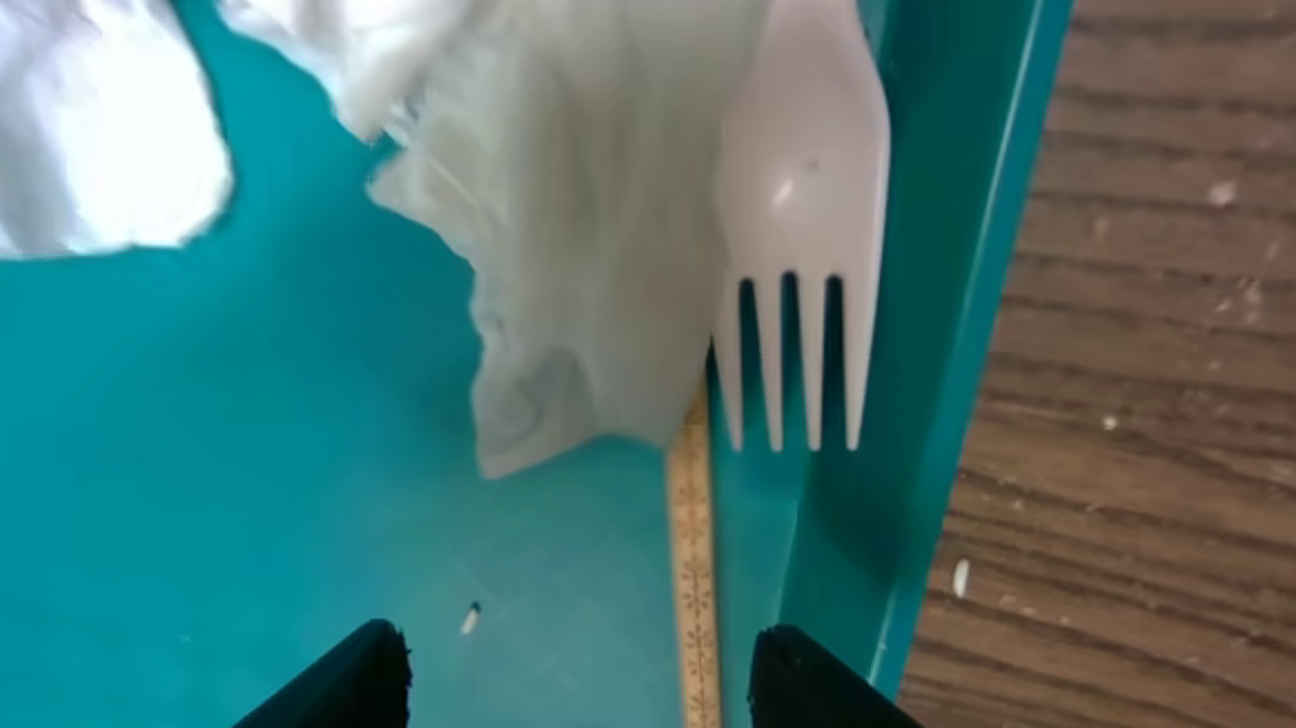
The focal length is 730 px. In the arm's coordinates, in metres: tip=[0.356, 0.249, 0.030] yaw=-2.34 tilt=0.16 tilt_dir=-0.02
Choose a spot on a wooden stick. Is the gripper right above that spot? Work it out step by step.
Wooden stick: pixel (695, 582)
Going straight down, the gripper lands at: (597, 545)
Error right in the picture ~ 0.017 m
Error up in the picture ~ -0.005 m
Picture right, in the arm's axes = (cos(yaw), sin(yaw)) = (cos(-2.34), sin(-2.34)) = (-0.696, -0.718)
Picture up, in the arm's axes = (-sin(yaw), cos(yaw)) = (0.718, -0.696)
Move = error right * picture right + error up * picture up = 0.017 * (-0.696, -0.718) + (-0.005) * (0.718, -0.696) = (-0.015, -0.009) m
New position = tip + move = (0.356, 0.249) + (-0.015, -0.009) = (0.341, 0.240) m
Distance to move = sqrt((-0.015)**2 + (-0.009)**2) = 0.017 m
Lined up (within 0.02 m)? 0.017 < 0.02, so yes
